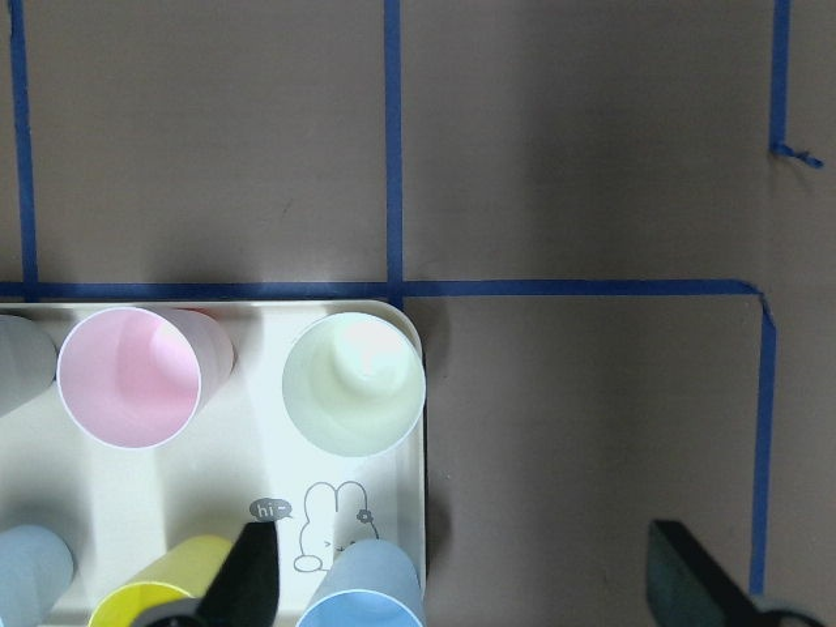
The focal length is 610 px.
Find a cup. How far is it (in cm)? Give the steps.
Position in the image: (140, 371)
Edge pixels: (145, 308), (145, 447)
Size in the image = 447 - 308 = 139 px
True size ≈ 7.9 cm
Distance from the camera = focal length × true size / size in the image = 610 × 7.9 / 139 = 34.7 cm
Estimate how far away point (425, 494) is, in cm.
40.1
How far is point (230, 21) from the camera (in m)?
0.37
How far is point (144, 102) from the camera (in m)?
0.38
